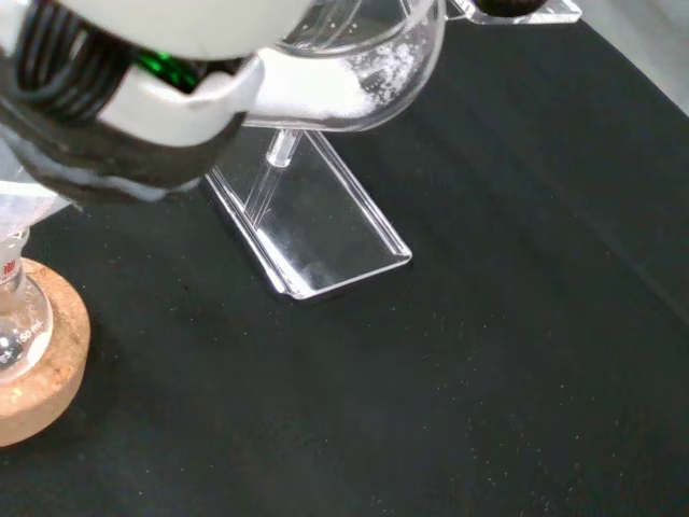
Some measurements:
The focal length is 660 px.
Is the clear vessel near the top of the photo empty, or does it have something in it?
It has something in it
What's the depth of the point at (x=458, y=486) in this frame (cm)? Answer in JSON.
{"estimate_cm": 33.5}
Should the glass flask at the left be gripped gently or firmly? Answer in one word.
Gently
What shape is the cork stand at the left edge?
It is a thick, round ring.
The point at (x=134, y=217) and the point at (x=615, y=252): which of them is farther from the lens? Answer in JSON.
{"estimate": "point at (x=615, y=252)"}
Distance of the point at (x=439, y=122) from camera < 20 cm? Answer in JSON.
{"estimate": false}
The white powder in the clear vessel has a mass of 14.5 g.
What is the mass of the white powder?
14.5 g
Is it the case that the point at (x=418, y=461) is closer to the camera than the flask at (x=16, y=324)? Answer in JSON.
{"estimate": false}
